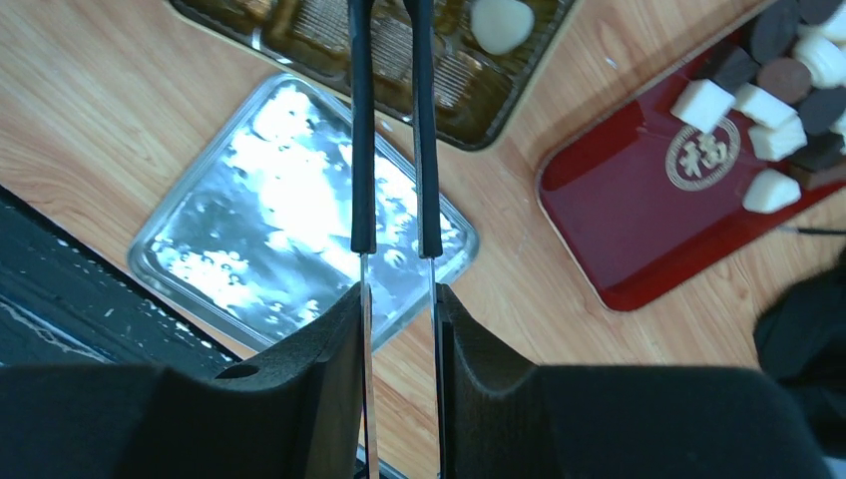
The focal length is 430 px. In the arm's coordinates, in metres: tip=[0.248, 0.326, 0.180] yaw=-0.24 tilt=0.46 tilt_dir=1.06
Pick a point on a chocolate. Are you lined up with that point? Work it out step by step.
Chocolate: pixel (785, 74)
Spot straight below the gripper: (380, 171)
Error right in the picture ≈ 0.262 m
Error up in the picture ≈ 0.063 m
Picture right, in the arm's axes = (cos(yaw), sin(yaw)) = (cos(-0.24), sin(-0.24)) = (0.971, -0.238)
Picture up, in the arm's axes = (-sin(yaw), cos(yaw)) = (0.238, 0.971)
Move = error right * picture right + error up * picture up = 0.262 * (0.971, -0.238) + 0.063 * (0.238, 0.971) = (0.269, -0.001) m
Goal = tip + move = (0.248, 0.326) + (0.269, -0.001) = (0.517, 0.325) m
Distance to move = sqrt(0.269^2 + (-0.001)^2) = 0.269 m
Lined up (within 0.02 m)? 0.269 >= 0.02, so no
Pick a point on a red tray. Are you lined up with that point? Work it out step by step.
Red tray: pixel (650, 222)
Spot straight below the gripper: (380, 171)
Error right in the picture ≈ 0.210 m
Error up in the picture ≈ -0.047 m
Picture right, in the arm's axes = (cos(yaw), sin(yaw)) = (cos(-0.24), sin(-0.24)) = (0.971, -0.238)
Picture up, in the arm's axes = (-sin(yaw), cos(yaw)) = (0.238, 0.971)
Move = error right * picture right + error up * picture up = 0.210 * (0.971, -0.238) + (-0.047) * (0.238, 0.971) = (0.193, -0.096) m
Goal = tip + move = (0.248, 0.326) + (0.193, -0.096) = (0.441, 0.230) m
Distance to move = sqrt(0.193^2 + (-0.096)^2) = 0.216 m
Lined up (within 0.02 m)? 0.216 >= 0.02, so no
